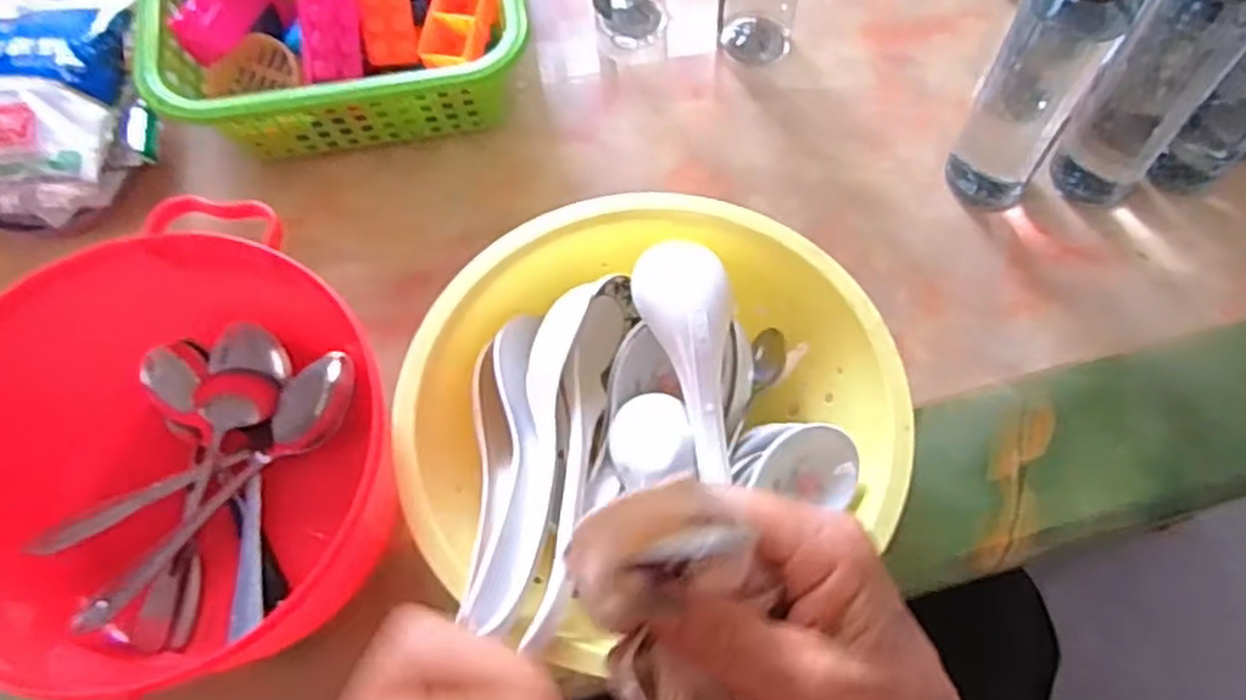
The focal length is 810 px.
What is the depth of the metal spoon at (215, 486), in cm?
42.8
